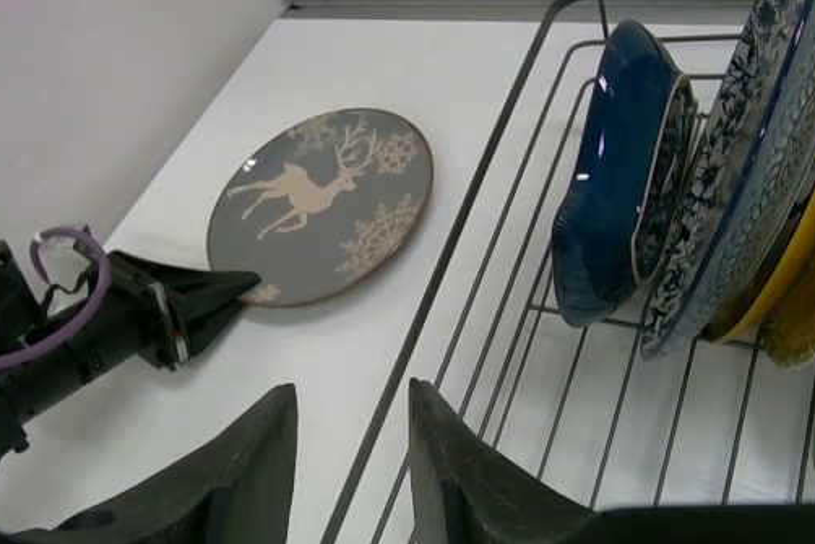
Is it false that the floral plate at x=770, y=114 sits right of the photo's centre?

No

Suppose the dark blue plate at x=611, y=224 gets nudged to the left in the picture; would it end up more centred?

Yes

